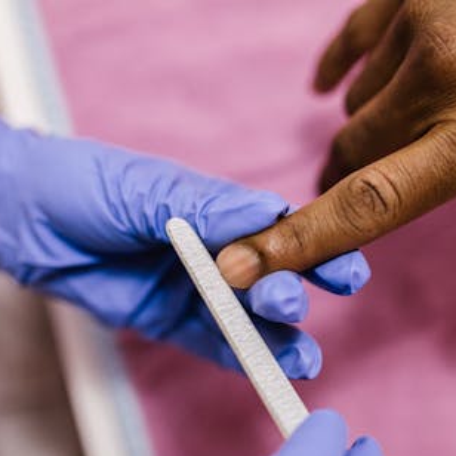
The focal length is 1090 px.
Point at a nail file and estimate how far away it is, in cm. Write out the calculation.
Pixel: (239, 329)
Opposite edges: (172, 219), (296, 427)
Span in pixels = √((296 − 172)² + (427 − 219)²) = 242 px
True span ≈ 8.2 cm
Depth = focal length × true span / span in pixels = 1090 × 8.2 / 242 = 36.9 cm
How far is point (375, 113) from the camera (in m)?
0.429
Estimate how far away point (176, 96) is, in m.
0.500
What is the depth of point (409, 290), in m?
0.499
